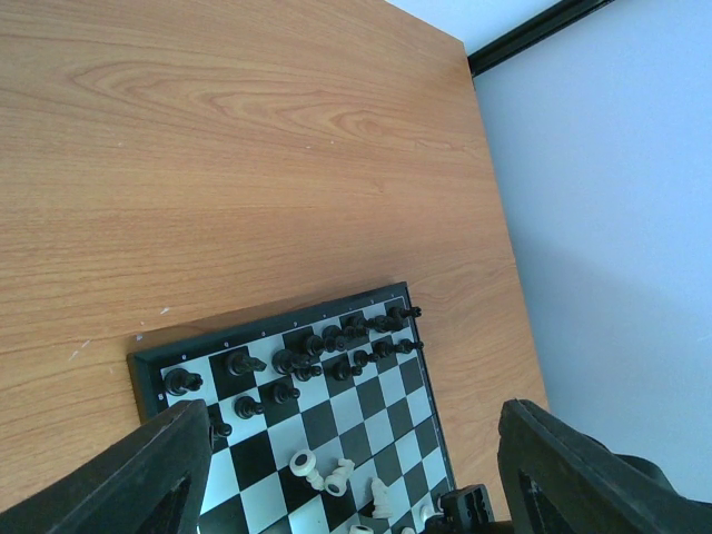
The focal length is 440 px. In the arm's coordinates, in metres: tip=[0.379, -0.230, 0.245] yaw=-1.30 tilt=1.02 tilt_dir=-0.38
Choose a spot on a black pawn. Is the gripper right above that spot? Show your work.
Black pawn: pixel (179, 381)
Going straight down, the gripper lands at: (77, 414)
Offset right in the image ≈ 0.048 m
Offset up in the image ≈ 0.021 m
Image right, in the arm's axes = (cos(yaw), sin(yaw)) = (cos(-1.30), sin(-1.30)) = (0.267, -0.964)
Image up, in the arm's axes = (-sin(yaw), cos(yaw)) = (0.964, 0.267)
Move = offset right · image right + offset up · image up = 0.048 · (0.267, -0.964) + 0.021 · (0.964, 0.267) = (0.033, -0.041) m
Goal = tip + move = (0.379, -0.230) + (0.033, -0.041) = (0.412, -0.271) m
Length of the move = √(0.033² + (-0.041)²) = 0.053 m
Lined up (within 0.02 m)? 0.053 ≥ 0.02, so no
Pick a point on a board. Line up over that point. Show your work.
Board: pixel (374, 419)
Going straight down, the gripper lands at: (77, 414)
Offset right in the image ≈ 0.234 m
Offset up in the image ≈ -0.006 m
Image right, in the arm's axes = (cos(yaw), sin(yaw)) = (cos(-1.30), sin(-1.30)) = (0.267, -0.964)
Image up, in the arm's axes = (-sin(yaw), cos(yaw)) = (0.964, 0.267)
Move = offset right · image right + offset up · image up = 0.234 · (0.267, -0.964) + (-0.006) · (0.964, 0.267) = (0.057, -0.227) m
Goal = tip + move = (0.379, -0.230) + (0.057, -0.227) = (0.436, -0.457) m
Length of the move = √(0.057² + (-0.227)²) = 0.234 m
Lined up before moving (within 0.02 m)? 0.234 ≥ 0.02, so no
